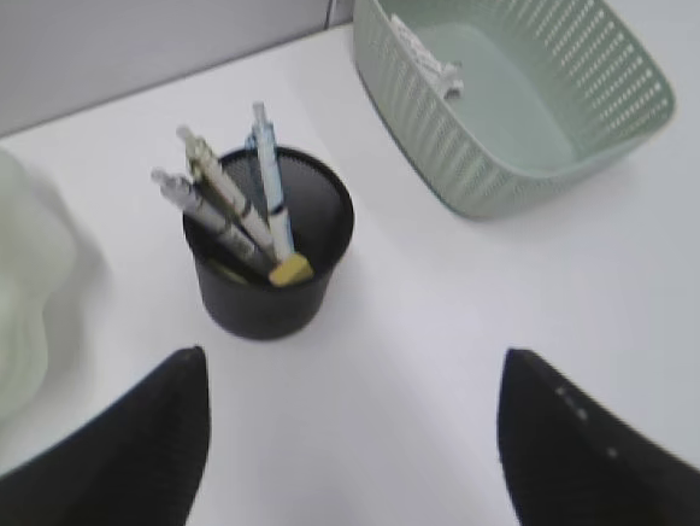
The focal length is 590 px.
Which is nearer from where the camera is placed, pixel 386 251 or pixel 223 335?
pixel 223 335

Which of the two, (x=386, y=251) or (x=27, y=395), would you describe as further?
(x=386, y=251)

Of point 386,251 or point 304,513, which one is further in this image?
point 386,251

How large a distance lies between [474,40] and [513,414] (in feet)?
1.42

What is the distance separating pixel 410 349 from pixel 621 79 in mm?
233

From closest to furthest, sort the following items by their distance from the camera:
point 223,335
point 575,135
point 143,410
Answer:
point 143,410
point 223,335
point 575,135

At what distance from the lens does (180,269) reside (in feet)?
1.21

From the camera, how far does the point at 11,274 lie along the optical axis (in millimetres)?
338

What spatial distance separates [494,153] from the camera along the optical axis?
1.448 ft

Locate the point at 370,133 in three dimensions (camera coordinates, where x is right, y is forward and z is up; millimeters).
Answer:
(15, 436, 96)

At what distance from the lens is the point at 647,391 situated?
390mm

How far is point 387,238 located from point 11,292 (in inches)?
9.03

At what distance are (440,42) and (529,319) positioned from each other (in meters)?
0.23

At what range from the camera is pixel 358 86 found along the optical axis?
0.45 metres

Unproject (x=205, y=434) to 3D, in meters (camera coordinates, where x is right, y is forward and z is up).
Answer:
(-0.028, 0.117, -0.033)

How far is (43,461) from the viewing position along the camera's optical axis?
0.08 m

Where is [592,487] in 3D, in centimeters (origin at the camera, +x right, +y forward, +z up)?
(3.2, 8.2, -3.0)

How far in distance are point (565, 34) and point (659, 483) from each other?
42.1 centimetres

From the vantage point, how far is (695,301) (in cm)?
42.2

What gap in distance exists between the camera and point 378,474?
343 mm

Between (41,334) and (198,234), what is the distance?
0.09m

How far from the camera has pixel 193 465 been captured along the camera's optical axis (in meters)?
0.11

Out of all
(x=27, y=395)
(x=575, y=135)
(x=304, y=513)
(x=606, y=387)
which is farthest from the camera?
(x=575, y=135)
